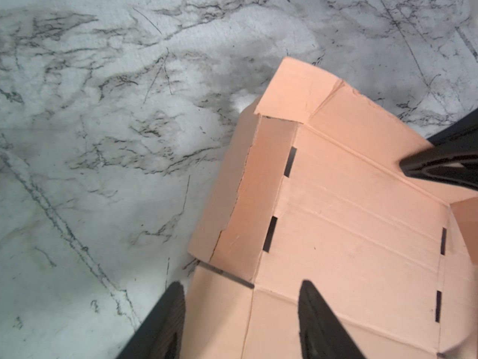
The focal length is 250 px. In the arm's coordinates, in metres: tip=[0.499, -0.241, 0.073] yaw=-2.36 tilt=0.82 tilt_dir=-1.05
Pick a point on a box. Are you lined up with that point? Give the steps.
Box: at (417, 257)
Going straight down, the gripper lands at: (208, 276)
Error right in the image ≈ 0.153 m
Error up in the image ≈ 0.008 m
Image right, in the arm's axes = (cos(yaw), sin(yaw)) = (cos(-2.36), sin(-2.36)) = (-0.710, -0.704)
Image up, in the arm's axes = (-sin(yaw), cos(yaw)) = (0.704, -0.710)
Move = error right · image right + error up · image up = 0.153 · (-0.710, -0.704) + 0.008 · (0.704, -0.710) = (-0.103, -0.113) m
Goal = tip + move = (0.499, -0.241) + (-0.103, -0.113) = (0.396, -0.354) m
Length of the move = √((-0.103)² + (-0.113)²) = 0.153 m
Lined up (within 0.02 m)? 0.153 ≥ 0.02, so no
